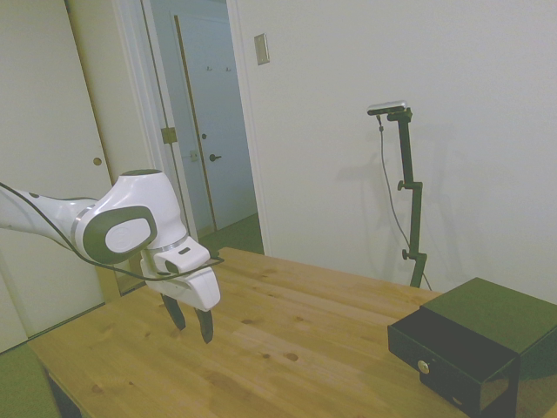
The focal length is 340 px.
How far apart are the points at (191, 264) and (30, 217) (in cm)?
25.3
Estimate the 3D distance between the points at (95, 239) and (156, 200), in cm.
11.2
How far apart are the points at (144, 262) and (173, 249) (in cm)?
12.4
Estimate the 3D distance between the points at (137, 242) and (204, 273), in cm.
12.5
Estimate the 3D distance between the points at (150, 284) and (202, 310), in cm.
14.5
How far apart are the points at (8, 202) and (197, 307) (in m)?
0.339
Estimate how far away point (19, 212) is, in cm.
51.4
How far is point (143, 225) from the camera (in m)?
0.540
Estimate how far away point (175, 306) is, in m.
0.711
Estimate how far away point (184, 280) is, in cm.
61.4
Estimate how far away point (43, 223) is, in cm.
54.6
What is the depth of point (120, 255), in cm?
52.0
